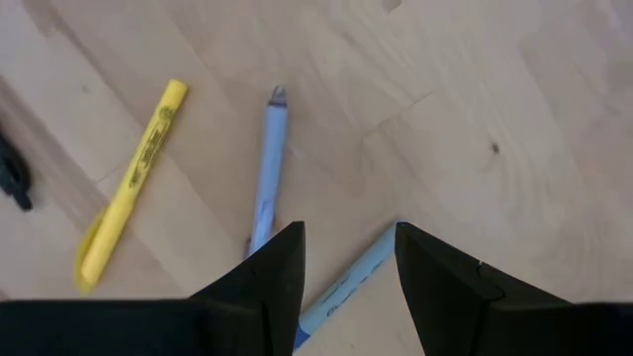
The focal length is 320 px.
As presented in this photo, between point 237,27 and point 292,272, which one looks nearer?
point 292,272

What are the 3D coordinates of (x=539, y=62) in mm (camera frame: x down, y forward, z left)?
(-62, 166, -116)

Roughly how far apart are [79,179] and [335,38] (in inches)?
6.49

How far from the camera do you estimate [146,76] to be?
0.170 metres

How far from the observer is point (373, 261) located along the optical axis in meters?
0.186

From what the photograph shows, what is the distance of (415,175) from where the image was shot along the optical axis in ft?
0.590

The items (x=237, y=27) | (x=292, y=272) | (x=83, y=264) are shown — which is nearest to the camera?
(x=292, y=272)

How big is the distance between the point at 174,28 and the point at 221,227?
4.37 inches

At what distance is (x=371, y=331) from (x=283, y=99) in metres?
0.152

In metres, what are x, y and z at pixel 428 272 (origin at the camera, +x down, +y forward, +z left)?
(0.023, 0.079, -0.028)

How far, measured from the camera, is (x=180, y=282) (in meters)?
0.196

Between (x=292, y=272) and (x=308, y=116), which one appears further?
(x=308, y=116)

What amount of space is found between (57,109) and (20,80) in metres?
0.023

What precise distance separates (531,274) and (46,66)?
0.980 ft

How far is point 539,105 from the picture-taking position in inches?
6.72

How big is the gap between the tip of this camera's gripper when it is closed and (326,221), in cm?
7.7

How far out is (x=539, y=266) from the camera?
0.190 metres

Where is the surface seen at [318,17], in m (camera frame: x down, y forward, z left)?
(-0.083, 0.163, -0.001)

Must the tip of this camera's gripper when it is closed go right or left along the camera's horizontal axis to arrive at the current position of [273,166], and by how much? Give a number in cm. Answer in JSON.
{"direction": "left", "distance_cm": 3.5}

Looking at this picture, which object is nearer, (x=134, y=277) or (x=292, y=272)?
(x=292, y=272)

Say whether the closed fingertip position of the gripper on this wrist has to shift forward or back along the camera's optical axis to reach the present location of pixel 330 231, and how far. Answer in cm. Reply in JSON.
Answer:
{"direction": "forward", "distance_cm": 7.8}

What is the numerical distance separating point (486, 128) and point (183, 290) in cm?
20.1

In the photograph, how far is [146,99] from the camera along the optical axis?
172 mm

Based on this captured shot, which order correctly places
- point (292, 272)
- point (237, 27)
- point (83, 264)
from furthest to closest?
point (83, 264) > point (237, 27) > point (292, 272)

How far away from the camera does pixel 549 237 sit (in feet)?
0.610

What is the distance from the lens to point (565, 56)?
0.542 feet

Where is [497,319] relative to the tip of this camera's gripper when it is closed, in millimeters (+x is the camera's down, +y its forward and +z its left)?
(5, -55, -20)
